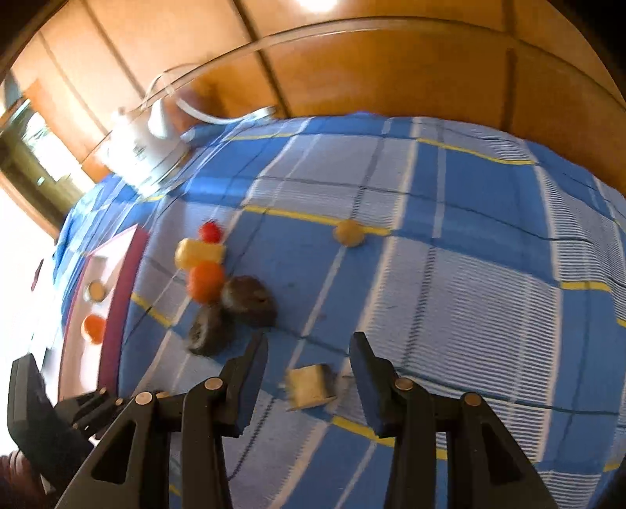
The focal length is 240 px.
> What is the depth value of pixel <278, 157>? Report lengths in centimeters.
It's about 30.1 centimeters away.
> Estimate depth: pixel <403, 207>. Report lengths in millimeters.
The camera is 206 millimeters from pixel <403, 207>.
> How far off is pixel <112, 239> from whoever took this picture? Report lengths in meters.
The camera is 0.300 meters from pixel <112, 239>.
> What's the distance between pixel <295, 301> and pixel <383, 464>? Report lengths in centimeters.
My estimate is 14.4 centimeters.
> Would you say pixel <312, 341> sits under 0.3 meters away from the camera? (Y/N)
Y
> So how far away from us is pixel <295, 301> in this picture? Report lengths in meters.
It's about 0.196 meters away.
